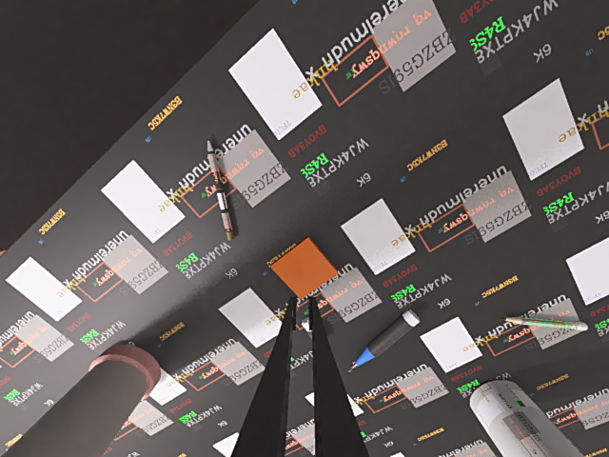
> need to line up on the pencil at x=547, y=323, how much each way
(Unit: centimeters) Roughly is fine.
right: 31 centimeters, down: 11 centimeters
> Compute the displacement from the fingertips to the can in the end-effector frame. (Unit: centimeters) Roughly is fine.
right: 26 centimeters, down: 22 centimeters, forward: 7 centimeters
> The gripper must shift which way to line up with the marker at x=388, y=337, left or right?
right
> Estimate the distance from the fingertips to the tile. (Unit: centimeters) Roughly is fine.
12 centimeters
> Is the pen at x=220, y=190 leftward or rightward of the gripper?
left
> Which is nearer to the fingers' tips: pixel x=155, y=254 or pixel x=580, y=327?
pixel x=155, y=254
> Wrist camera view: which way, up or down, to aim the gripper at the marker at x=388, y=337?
down
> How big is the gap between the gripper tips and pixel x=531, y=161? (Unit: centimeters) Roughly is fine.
29 centimeters
